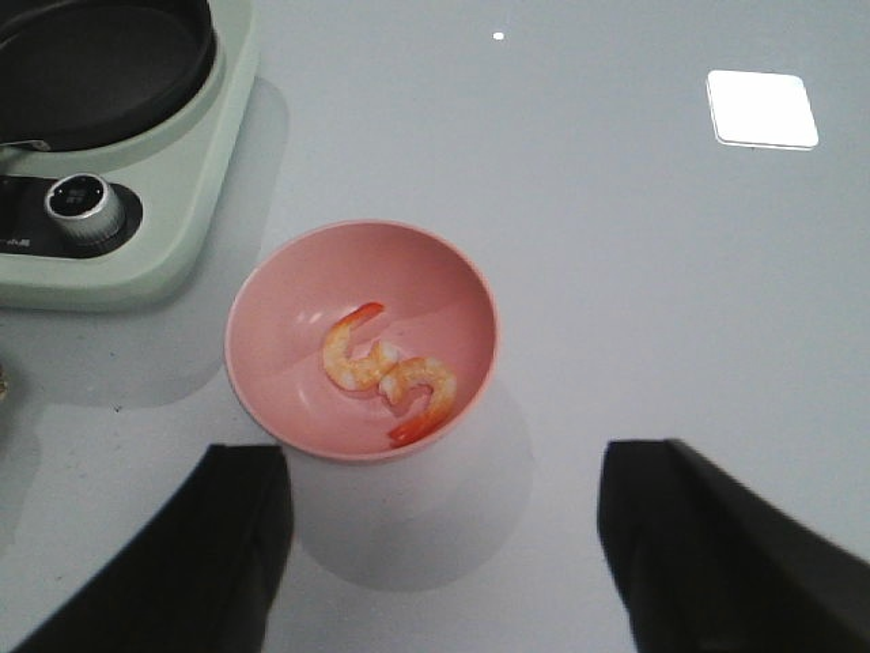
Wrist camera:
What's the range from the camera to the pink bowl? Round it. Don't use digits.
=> thirty-seven centimetres
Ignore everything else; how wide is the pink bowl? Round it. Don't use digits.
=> thirteen centimetres
